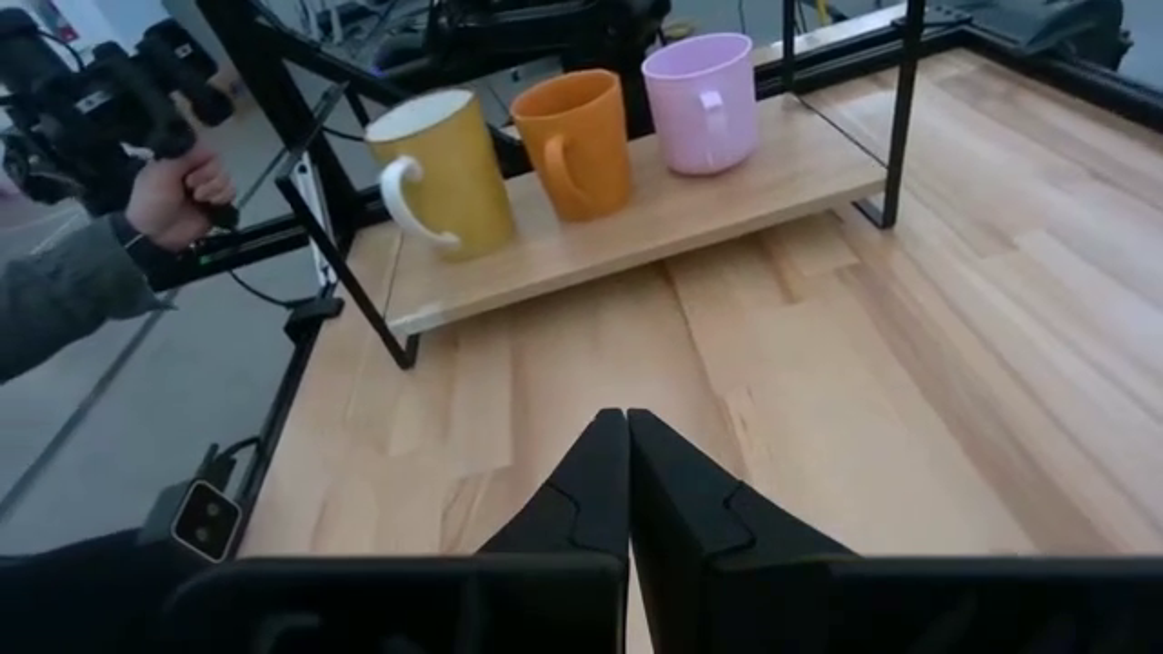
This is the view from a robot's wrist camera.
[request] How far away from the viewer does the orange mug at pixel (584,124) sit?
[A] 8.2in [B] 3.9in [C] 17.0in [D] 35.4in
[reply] C
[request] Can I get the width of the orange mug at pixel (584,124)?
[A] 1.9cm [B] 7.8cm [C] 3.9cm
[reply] B
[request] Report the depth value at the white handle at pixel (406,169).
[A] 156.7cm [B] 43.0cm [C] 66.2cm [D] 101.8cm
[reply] B
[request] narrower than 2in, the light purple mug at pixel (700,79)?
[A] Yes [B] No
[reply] B
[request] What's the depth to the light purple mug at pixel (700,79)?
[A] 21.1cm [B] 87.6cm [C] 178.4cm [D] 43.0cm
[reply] D
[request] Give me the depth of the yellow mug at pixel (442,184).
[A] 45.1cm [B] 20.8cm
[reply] A
